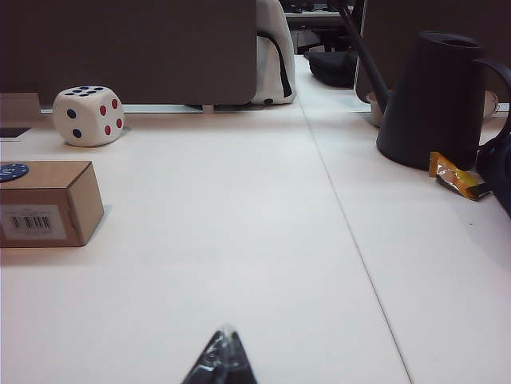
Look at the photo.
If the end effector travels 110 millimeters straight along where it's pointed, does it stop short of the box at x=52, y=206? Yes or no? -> yes
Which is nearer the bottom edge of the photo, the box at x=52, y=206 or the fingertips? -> the fingertips
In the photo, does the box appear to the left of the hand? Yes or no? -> yes
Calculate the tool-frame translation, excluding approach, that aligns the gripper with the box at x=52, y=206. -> 193 millimeters to the left / 111 millimeters down
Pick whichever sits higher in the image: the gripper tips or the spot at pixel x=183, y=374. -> the gripper tips
